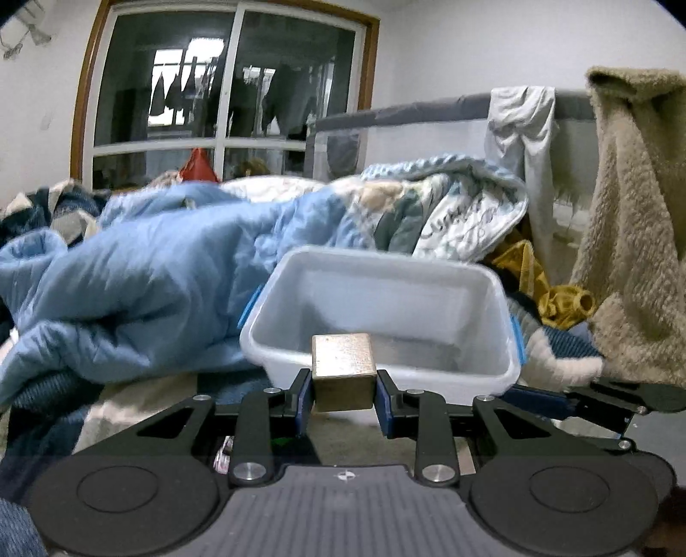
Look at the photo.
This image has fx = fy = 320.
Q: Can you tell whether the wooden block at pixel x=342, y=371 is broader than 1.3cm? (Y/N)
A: Y
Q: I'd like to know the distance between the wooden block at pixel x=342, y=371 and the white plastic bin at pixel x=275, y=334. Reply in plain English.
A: The straight-line distance between the wooden block at pixel x=342, y=371 and the white plastic bin at pixel x=275, y=334 is 23.2cm.
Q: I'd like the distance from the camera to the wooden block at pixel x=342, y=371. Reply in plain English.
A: In camera coordinates, the wooden block at pixel x=342, y=371 has a depth of 13.9cm.
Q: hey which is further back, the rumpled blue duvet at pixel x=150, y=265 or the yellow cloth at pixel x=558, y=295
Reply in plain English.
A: Comparing the rumpled blue duvet at pixel x=150, y=265 with the yellow cloth at pixel x=558, y=295, the object at greater depth is the yellow cloth.
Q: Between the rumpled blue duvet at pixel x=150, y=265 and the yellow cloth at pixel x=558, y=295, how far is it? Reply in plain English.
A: Between the yellow cloth at pixel x=558, y=295 and the rumpled blue duvet at pixel x=150, y=265, the distance is 60.0cm.
